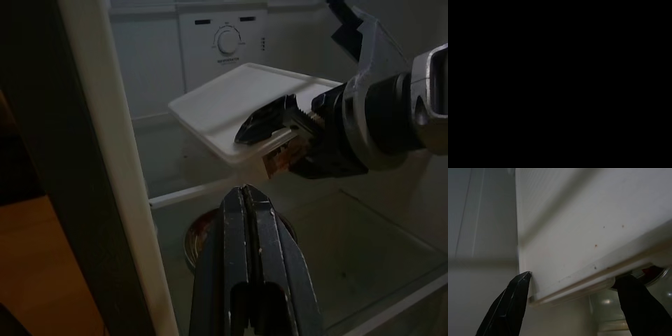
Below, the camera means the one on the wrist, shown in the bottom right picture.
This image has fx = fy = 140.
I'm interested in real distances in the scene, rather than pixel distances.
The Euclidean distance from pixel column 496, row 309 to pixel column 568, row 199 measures 9.0 cm.
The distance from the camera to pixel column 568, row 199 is 11.3 cm.
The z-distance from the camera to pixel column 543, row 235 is 13.0 cm.
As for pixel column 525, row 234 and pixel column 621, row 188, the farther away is pixel column 525, row 234.
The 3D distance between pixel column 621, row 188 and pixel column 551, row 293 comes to 7.3 cm.
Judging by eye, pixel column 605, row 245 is 7.2 cm from the camera.
